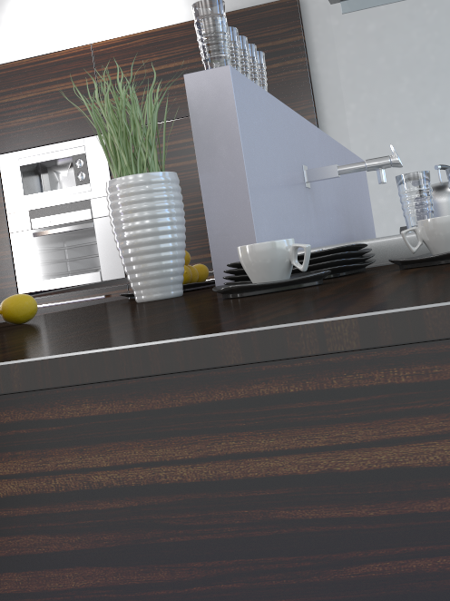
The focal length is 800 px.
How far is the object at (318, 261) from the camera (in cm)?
134.9
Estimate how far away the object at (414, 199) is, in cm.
165.3
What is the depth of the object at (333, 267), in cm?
134.9
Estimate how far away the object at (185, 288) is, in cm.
200.0
